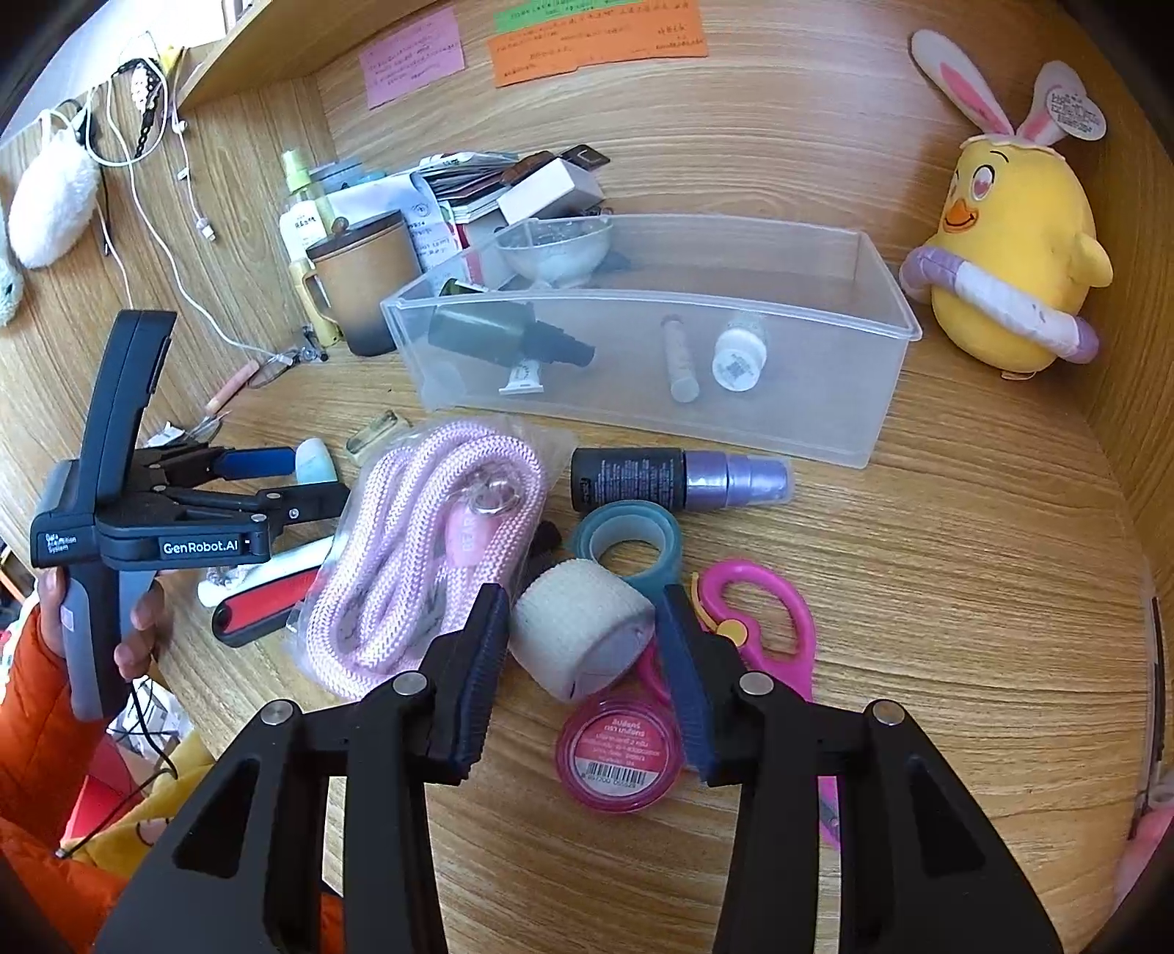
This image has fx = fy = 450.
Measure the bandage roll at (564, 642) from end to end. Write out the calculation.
Actual size ≈ 3.6 cm
Edges: (532, 677), (622, 581)
Size in pixels = sqrt((622 - 532)^2 + (677 - 581)^2) = 132 px
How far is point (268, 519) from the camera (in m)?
0.158
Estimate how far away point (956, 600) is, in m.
0.125
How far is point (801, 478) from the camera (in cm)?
18.5
